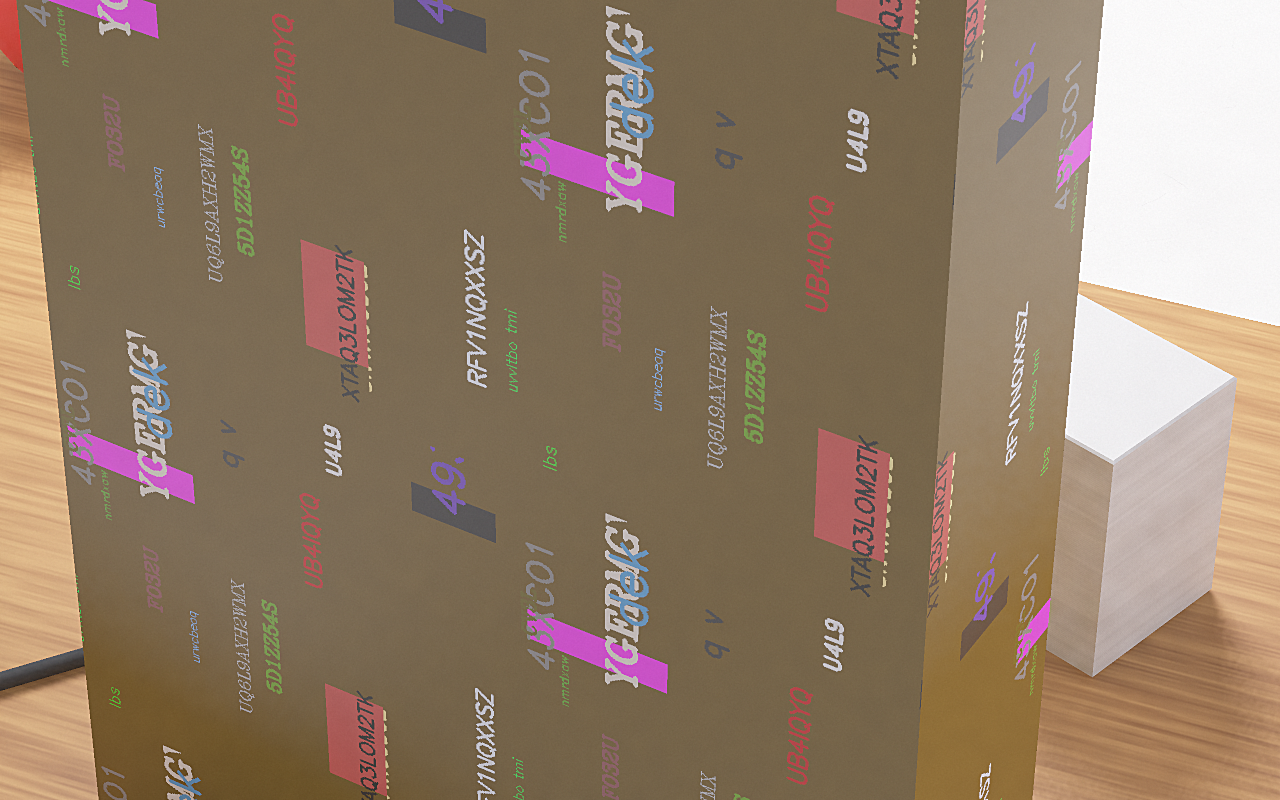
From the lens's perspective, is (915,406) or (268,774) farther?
(268,774)

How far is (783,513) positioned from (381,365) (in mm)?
93

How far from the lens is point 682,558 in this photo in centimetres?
79.3

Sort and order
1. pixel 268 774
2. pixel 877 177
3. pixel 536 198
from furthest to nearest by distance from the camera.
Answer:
pixel 268 774
pixel 536 198
pixel 877 177

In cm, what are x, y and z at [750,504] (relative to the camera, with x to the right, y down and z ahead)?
(2.1, 2.0, 77.5)

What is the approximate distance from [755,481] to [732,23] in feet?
0.332

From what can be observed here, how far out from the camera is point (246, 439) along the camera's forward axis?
844 mm

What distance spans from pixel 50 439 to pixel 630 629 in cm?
29.3

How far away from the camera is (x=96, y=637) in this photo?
909 millimetres

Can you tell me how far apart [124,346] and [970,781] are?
0.200 m

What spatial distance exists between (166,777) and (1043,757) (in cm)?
21.0

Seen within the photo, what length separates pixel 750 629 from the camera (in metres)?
0.794

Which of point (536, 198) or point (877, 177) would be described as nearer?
point (877, 177)

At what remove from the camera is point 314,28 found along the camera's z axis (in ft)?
2.521

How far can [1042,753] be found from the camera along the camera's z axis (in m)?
0.964

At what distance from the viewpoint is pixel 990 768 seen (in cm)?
83.1

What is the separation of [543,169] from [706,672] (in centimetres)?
11.5

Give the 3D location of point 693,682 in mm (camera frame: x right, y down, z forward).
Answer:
(11, 57, 811)

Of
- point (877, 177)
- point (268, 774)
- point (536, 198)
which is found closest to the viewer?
point (877, 177)

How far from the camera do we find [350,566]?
848mm

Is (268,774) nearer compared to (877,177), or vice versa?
(877,177)

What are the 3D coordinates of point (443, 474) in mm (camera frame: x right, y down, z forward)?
(-40, 15, 817)

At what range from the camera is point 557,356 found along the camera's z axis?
0.781 meters
